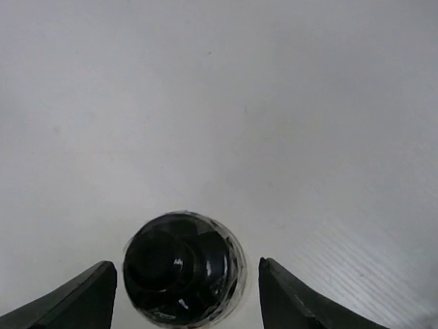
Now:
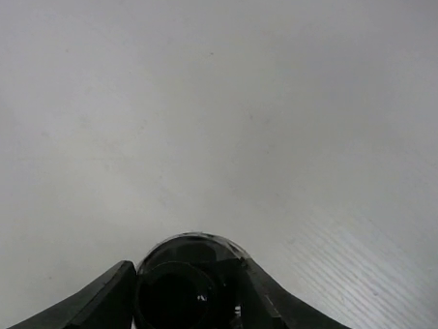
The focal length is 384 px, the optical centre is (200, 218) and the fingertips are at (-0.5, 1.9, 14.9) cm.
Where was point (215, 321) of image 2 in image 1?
[196, 287]
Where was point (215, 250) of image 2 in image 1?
[196, 225]
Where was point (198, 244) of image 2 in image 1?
[182, 220]
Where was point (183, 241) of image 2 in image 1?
[169, 218]
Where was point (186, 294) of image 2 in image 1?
[164, 258]
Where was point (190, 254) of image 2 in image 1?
[176, 230]
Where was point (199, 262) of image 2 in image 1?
[182, 236]
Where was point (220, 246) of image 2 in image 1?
[202, 221]
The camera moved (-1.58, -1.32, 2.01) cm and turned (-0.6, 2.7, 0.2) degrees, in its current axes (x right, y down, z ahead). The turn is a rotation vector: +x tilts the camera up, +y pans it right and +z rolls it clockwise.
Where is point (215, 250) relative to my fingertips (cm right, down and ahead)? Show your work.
In image 1: (196, 225)
Lens distortion: small
With the camera's turn undone = (196, 225) rotated by (0.6, -2.7, -0.2) degrees = (178, 221)
Shift in x = 178 - 215 = -37 px
Pixels from centre = 178 - 200 = -22 px
Depth = (focal length × move right - pixels from centre × move ahead) / shift = (384 × (-1.58) - (-22) × 2.01) / (-37) = (-606.72 - (-44.22)) / (-37) = -562.5 / (-37) = 15.2 cm
Right of the camera = (x - centre x) × depth / focal length = (215 - 200) × 15.2 / 384 = 0.6 cm
Down from the camera = (y - centre y) × depth / focal length = (250 - 218) × 15.2 / 384 = 1.3 cm
From the fingertips = (right, down, depth) - fingertips = (0.6, 1.3, 15.2) - (-0.5, 1.9, 14.9) = (1.1, -0.6, 0.3) cm
Between the fingers? maybe
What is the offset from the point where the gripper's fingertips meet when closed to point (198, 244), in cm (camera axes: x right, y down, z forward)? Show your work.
In image 1: (182, 220)
Lens distortion: small
With the camera's turn undone = (182, 220) rotated by (0.6, -2.7, -0.2) degrees = (164, 216)
Shift in x = 164 - 198 = -34 px
Pixels from centre = 164 - 200 = -36 px
Depth = (focal length × move right - pixels from centre × move ahead) / shift = (384 × (-1.58) - (-36) × 2.01) / (-34) = (-606.72 - (-72.36)) / (-34) = -534.36 / (-34) = 15.7 cm
Right of the camera = (x - centre x) × depth / focal length = (198 - 200) × 15.7 / 384 = -0.1 cm
Down from the camera = (y - centre y) × depth / focal length = (244 - 218) × 15.7 / 384 = 1.1 cm
From the fingertips = (right, down, depth) - fingertips = (-0.1, 1.1, 15.7) - (-0.5, 1.9, 14.9) = (0.4, -0.8, 0.8) cm
Between the fingers? maybe
